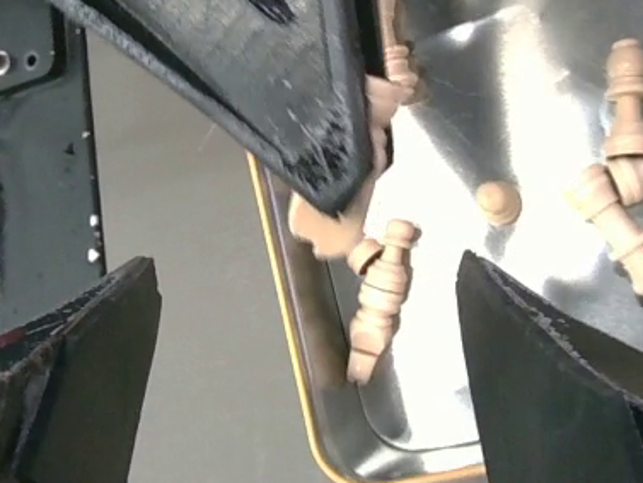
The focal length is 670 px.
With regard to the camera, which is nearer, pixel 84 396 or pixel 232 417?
pixel 84 396

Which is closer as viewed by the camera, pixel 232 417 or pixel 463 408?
pixel 463 408

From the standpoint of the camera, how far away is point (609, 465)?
7.5cm

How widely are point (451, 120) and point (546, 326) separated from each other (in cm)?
17.2

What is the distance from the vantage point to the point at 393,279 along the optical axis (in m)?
0.255

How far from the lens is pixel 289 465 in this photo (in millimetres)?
289

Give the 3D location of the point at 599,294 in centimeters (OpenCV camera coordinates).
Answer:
(10.0, 1.9, 24.1)

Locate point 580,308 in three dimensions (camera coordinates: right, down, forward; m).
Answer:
(0.094, 0.024, 0.243)

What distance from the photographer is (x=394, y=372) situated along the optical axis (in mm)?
268

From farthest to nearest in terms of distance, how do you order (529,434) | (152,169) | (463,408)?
(152,169), (463,408), (529,434)

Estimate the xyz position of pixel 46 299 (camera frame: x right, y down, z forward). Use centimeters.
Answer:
(-13.8, 2.9, 33.9)

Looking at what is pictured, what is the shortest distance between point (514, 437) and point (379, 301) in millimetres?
145

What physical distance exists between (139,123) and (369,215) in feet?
0.425

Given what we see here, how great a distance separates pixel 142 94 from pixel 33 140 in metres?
0.069

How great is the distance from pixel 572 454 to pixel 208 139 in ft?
0.825

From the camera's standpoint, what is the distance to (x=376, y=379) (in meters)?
0.271

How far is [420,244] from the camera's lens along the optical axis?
0.266 m

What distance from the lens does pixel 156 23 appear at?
12.5 centimetres

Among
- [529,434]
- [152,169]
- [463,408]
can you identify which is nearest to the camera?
[529,434]

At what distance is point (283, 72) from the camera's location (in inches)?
4.77

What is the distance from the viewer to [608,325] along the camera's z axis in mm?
239

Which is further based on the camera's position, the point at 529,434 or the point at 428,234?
the point at 428,234
